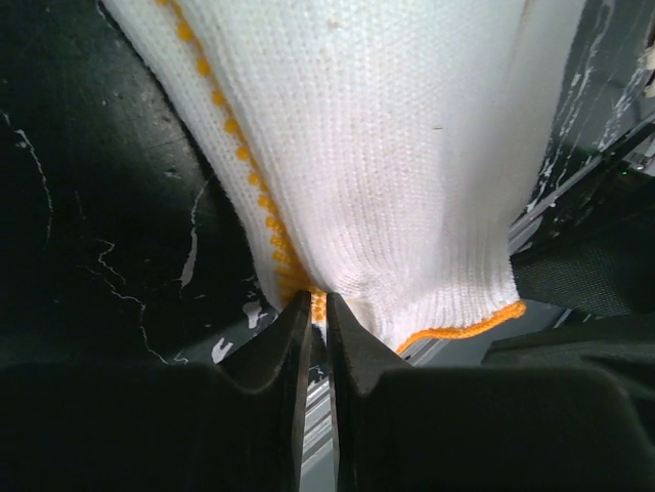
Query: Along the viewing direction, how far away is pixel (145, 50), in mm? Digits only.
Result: 76
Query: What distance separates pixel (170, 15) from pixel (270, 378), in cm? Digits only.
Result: 6.9
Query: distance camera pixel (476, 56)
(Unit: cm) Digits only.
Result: 12.8
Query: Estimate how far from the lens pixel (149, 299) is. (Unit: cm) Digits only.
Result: 11.0
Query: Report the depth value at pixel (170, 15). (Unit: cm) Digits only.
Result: 7.5
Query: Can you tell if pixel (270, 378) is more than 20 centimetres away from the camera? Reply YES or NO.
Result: NO
